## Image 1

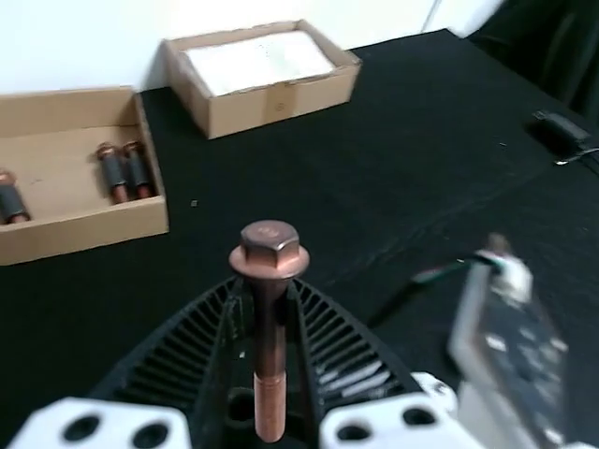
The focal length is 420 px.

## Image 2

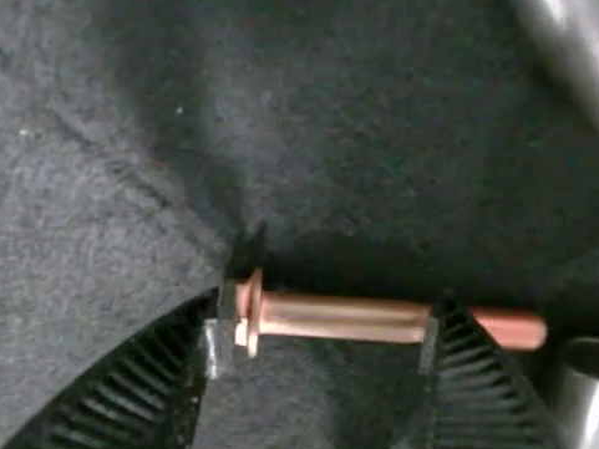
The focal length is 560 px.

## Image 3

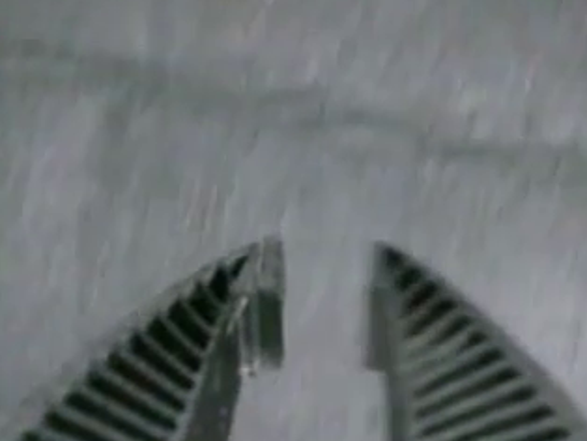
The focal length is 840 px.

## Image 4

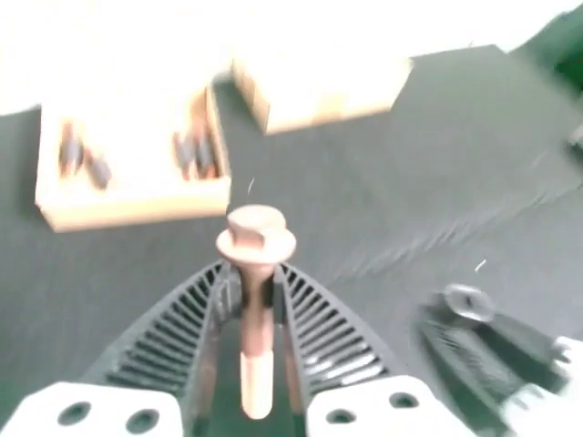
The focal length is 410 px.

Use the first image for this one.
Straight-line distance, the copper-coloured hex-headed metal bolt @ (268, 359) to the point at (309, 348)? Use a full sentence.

Measured point to point, the copper-coloured hex-headed metal bolt @ (268, 359) and the point at (309, 348) are 41 millimetres apart.

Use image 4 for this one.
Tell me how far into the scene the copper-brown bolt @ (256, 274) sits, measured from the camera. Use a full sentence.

The distance from the camera to the copper-brown bolt @ (256, 274) comes out to 123 millimetres.

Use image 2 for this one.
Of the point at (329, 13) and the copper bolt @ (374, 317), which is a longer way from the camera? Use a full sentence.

Of the point at (329, 13) and the copper bolt @ (374, 317), the more remote from the camera is the copper bolt @ (374, 317).

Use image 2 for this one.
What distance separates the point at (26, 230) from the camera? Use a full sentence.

The camera sees the point at (26, 230) at a depth of 132 millimetres.

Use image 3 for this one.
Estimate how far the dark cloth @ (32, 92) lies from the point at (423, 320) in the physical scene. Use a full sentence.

The Euclidean distance from the point at (423, 320) to the dark cloth @ (32, 92) measures 135 millimetres.

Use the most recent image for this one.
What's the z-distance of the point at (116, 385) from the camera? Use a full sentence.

The point at (116, 385) is at a depth of 84 millimetres.

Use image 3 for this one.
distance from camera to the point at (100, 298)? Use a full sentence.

From where the picture was taken, the point at (100, 298) is about 223 millimetres away.

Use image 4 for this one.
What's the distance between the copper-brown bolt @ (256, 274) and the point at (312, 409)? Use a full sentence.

The vector from the copper-brown bolt @ (256, 274) to the point at (312, 409) has a length of 52 millimetres.

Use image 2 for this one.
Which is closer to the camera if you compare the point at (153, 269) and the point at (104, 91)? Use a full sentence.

Of the point at (153, 269) and the point at (104, 91), the camera is closer to the point at (104, 91).

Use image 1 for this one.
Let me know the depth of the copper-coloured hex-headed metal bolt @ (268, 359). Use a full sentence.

From where the picture was taken, the copper-coloured hex-headed metal bolt @ (268, 359) is about 132 millimetres away.

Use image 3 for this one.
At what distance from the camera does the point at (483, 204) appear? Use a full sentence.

In camera coordinates, the point at (483, 204) has a depth of 210 millimetres.

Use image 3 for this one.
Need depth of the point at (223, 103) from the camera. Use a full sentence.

The z-distance from the camera to the point at (223, 103) is 207 millimetres.

